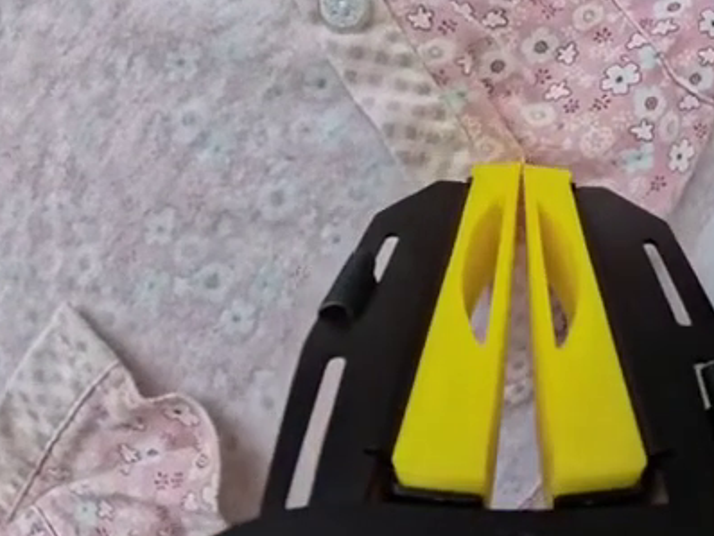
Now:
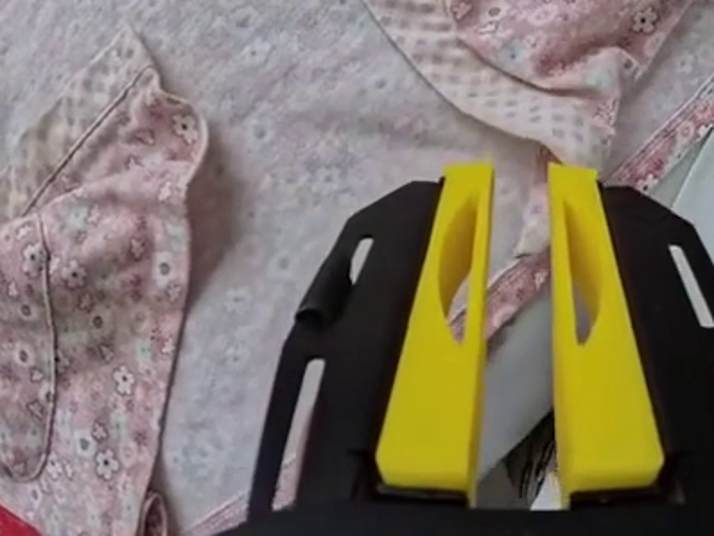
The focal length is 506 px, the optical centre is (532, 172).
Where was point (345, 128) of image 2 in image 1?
hidden
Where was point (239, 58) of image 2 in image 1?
[220, 325]
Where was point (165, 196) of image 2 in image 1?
[194, 505]
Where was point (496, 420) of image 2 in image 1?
out of view
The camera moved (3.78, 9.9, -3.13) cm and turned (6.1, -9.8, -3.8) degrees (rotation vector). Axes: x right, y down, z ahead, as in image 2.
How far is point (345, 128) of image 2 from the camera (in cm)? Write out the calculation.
Same point in image 1: hidden, so can't triangulate
Depth: about 18.5 cm
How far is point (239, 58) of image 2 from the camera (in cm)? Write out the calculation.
Same point in image 1: (220, 325)
Lens distortion: too large to triangulate
Depth: about 17.3 cm
